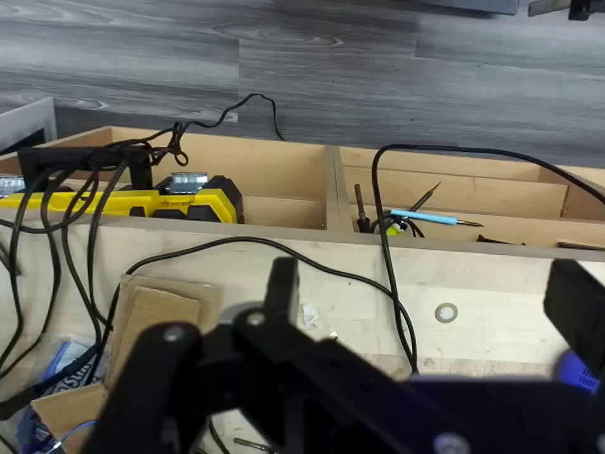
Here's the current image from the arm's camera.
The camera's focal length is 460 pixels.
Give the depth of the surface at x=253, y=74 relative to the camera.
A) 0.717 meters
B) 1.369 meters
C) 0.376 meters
B
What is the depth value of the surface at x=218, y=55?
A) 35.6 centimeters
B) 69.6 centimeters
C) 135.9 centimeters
C
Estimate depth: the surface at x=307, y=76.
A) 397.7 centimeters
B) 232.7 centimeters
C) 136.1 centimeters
C
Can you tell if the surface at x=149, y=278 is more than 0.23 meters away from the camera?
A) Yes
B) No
A
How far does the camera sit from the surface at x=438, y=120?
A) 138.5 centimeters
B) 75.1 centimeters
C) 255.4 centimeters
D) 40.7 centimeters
A
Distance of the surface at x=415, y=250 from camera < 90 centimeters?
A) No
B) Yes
B
